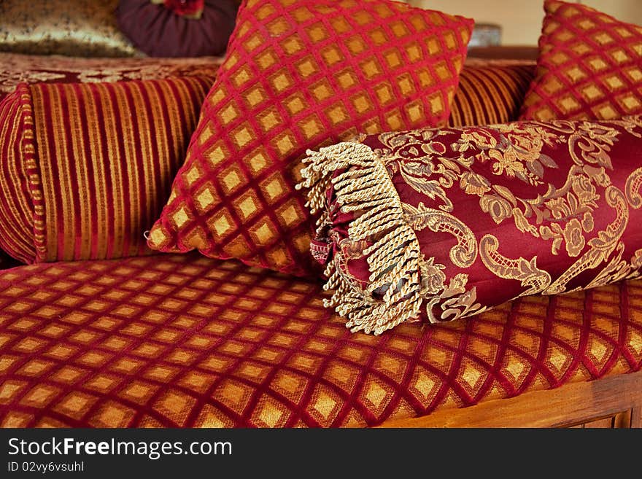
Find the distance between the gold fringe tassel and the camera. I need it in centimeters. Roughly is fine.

106 cm, roughly.

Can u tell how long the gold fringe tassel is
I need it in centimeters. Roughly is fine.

Probably 19 cm.

